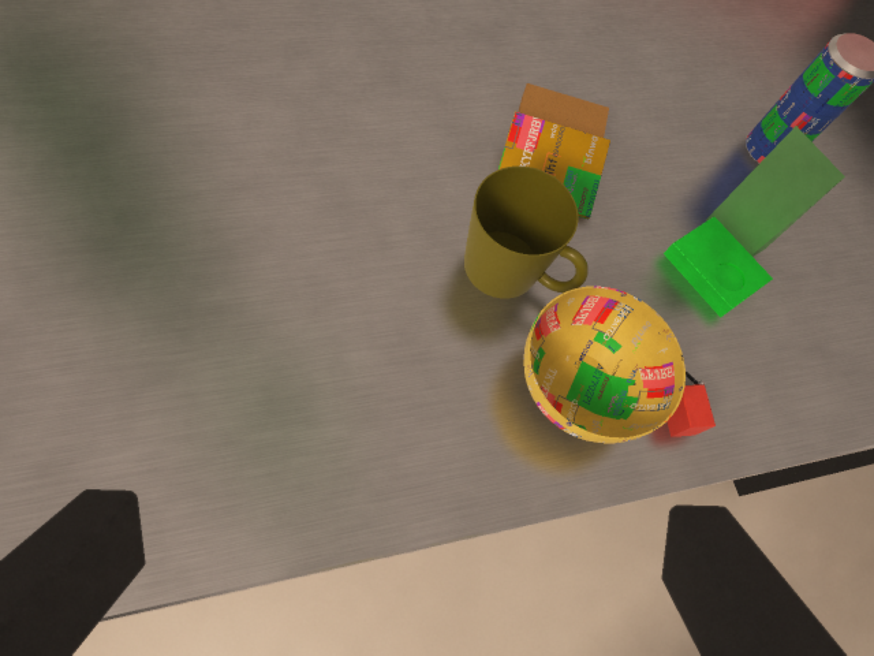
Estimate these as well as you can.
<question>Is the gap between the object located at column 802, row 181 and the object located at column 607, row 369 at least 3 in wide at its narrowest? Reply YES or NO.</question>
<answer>YES</answer>
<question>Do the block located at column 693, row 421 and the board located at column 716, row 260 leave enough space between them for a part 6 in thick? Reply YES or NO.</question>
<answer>NO</answer>
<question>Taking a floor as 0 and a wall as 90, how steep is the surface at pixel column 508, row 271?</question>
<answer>About 85 degrees</answer>
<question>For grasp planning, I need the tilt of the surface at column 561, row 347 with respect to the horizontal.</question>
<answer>About 39 degrees</answer>
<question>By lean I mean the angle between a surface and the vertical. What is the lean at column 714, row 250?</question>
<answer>About 90 degrees</answer>
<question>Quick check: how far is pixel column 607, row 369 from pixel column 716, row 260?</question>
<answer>About 6 in</answer>
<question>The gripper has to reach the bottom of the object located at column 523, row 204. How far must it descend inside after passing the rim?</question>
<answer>About 3 in</answer>
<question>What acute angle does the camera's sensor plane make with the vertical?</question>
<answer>About 66 degrees</answer>
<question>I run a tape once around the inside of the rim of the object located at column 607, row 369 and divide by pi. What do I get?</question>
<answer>About 5 in</answer>
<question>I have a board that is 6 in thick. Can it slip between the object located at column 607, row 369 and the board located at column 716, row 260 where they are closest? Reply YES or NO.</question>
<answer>NO</answer>
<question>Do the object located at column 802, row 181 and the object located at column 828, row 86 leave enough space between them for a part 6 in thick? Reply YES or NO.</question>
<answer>NO</answer>
